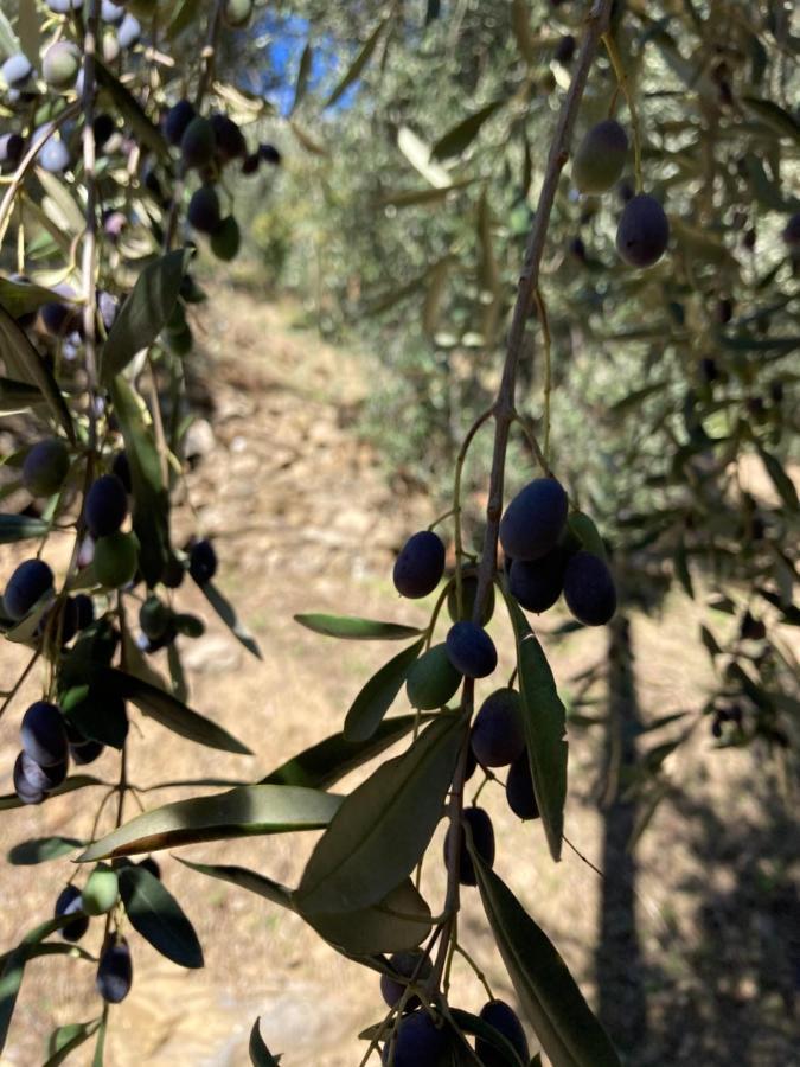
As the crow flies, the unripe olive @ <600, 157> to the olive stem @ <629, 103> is 15 millimeters.
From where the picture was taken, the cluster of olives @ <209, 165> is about 483 millimeters away.
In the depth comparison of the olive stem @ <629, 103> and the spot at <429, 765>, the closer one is the spot at <429, 765>.
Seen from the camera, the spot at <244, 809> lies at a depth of 327 millimeters.
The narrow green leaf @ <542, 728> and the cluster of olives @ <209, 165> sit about 251 millimeters from each other.
